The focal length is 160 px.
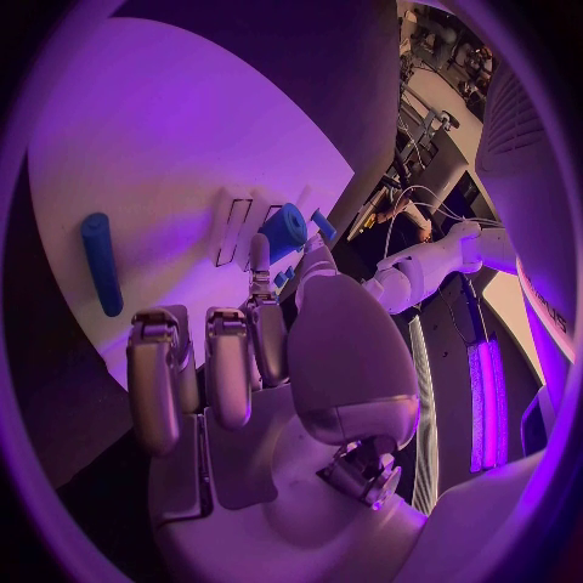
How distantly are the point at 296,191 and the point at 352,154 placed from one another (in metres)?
0.135

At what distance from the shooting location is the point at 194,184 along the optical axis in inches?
3.10

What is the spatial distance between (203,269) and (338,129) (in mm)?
182

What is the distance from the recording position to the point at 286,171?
132mm

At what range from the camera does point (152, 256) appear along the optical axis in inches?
3.30

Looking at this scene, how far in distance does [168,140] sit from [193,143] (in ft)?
0.046

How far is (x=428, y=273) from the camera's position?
0.311 metres

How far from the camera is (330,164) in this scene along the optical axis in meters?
0.180

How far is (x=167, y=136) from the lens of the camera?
0.050 meters

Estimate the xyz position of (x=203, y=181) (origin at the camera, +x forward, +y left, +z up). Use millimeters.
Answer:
(82, 49, 52)

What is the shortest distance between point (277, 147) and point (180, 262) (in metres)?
0.101

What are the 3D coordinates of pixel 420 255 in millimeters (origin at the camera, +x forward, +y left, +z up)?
(321, -330, 69)

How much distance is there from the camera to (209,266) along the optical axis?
0.140m

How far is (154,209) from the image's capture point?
0.223 feet

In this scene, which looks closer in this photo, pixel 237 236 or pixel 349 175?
pixel 237 236

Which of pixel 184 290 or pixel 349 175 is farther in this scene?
pixel 349 175

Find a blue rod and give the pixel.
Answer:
[101,261]
